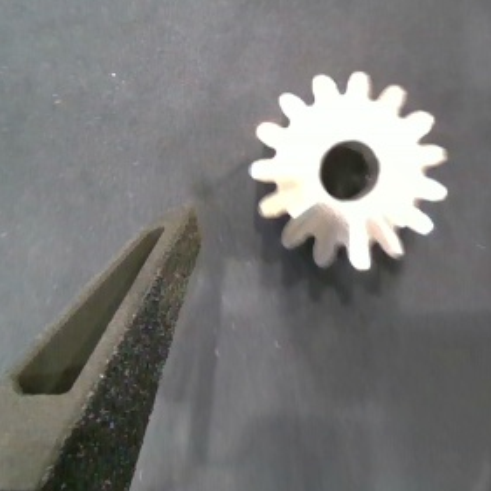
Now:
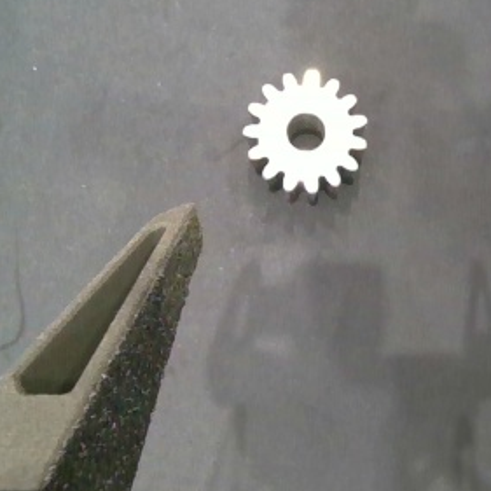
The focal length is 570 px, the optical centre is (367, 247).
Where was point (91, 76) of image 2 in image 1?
[5, 61]
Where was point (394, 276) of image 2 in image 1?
[461, 359]
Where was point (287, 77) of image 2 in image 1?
[320, 81]
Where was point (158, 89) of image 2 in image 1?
[112, 84]
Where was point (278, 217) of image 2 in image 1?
[299, 278]
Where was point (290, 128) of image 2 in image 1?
[323, 158]
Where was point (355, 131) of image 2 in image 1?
[424, 167]
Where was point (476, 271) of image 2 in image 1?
out of view
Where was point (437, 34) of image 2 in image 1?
out of view
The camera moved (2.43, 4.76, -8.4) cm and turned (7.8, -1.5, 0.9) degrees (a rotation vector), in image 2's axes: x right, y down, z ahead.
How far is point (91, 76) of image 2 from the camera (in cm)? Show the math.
Same point in image 1: (5, 61)
Lens distortion: small
With the camera's turn undone = (5, 61) rotated by (-7.8, 1.5, -0.9) degrees = (35, 151)
Parallax in y = 151 - 76 = 75 px
Pixels from centre = 151 - 247 = -96 px
Depth = (focal length * move down - pixels from centre * move ahead) / parallax = (570 * 4.76 - (-96) * (-8.4)) / 75 = (2713.2 - 806.4) / 75 = 1906.8 / 75 = 25.4 cm
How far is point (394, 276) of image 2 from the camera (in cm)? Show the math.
Same point in image 1: (461, 359)
Lens distortion: small
With the camera's turn undone = (461, 359) rotated by (-7.8, 1.5, -0.9) degrees = (483, 441)
Parallax in y = 441 - 276 = 165 px
Pixels from centre = 441 - 247 = 194 px
Depth = (focal length * move down - pixels from centre * move ahead) / parallax = (570 * 4.76 - 194 * (-8.4)) / 165 = (2713.2 - (-1629.6)) / 165 = 4342.8 / 165 = 26.3 cm
